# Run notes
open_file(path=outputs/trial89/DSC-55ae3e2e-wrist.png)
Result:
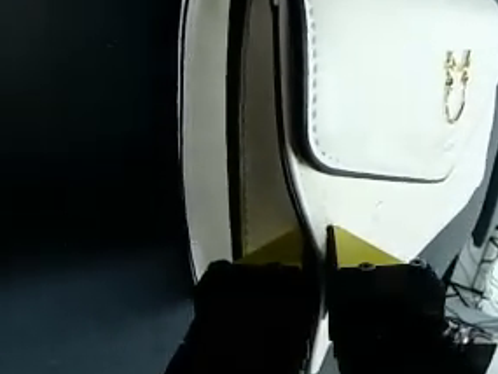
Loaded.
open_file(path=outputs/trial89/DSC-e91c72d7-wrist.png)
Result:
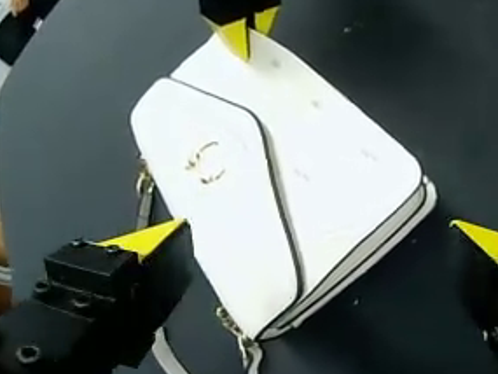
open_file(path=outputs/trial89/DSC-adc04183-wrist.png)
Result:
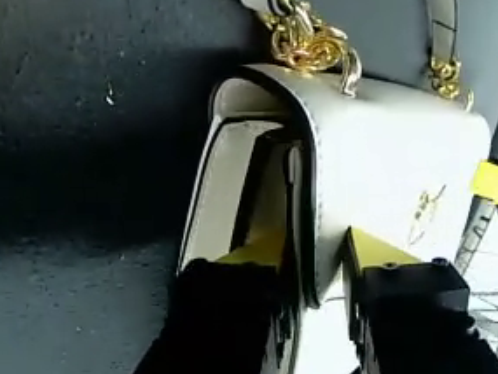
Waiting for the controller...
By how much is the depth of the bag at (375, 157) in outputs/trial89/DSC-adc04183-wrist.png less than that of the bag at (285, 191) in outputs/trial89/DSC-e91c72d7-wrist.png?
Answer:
0.087m
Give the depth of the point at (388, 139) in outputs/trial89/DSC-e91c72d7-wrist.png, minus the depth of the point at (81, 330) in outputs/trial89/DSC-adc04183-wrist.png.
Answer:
0.056m
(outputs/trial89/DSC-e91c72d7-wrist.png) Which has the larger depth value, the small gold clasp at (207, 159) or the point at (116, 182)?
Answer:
The point at (116, 182)
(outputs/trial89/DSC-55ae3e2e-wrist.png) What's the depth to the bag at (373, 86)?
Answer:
0.093m
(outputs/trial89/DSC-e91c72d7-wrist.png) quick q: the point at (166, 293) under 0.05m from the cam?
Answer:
No
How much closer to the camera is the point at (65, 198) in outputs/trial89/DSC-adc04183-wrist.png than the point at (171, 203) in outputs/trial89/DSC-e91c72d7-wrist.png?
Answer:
0.149m
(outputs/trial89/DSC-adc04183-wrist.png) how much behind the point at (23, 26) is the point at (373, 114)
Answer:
0.045m
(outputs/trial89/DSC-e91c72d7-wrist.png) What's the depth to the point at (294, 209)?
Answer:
0.193m
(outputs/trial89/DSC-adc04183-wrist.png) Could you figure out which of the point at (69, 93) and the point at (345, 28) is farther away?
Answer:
The point at (345, 28)
